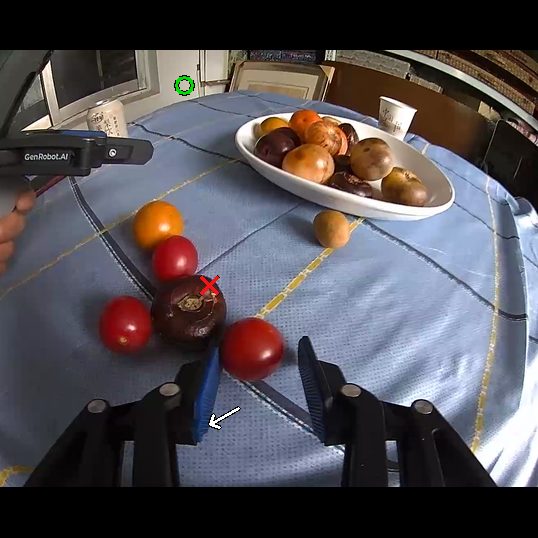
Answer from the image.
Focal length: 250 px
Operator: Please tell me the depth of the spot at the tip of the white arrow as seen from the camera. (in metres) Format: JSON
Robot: {"estimate_m": 0.101}
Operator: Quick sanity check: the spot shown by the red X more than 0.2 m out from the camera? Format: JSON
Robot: {"estimate": false}
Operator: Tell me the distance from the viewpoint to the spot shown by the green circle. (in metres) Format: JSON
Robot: {"estimate_m": 1.132}
